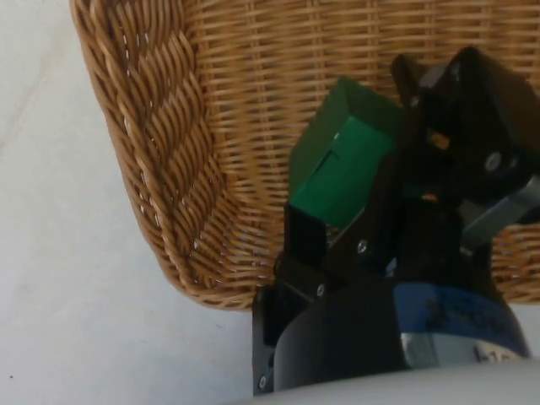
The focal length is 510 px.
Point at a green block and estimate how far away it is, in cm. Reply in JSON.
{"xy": [340, 164], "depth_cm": 21.8}
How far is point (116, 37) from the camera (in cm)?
20.5
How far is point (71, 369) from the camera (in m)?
0.410
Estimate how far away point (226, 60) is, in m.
0.252
